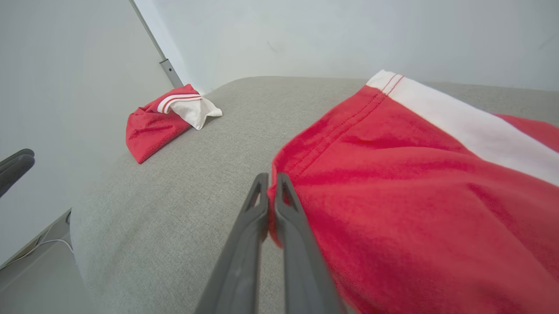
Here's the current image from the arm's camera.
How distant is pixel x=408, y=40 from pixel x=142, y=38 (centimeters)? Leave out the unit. 93.5
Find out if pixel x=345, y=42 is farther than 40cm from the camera yes
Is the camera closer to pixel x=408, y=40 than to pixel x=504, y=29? no
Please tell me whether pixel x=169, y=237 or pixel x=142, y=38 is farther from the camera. pixel x=142, y=38
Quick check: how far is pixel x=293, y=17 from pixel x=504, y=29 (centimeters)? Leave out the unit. 41.1
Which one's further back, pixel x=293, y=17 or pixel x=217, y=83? pixel x=217, y=83
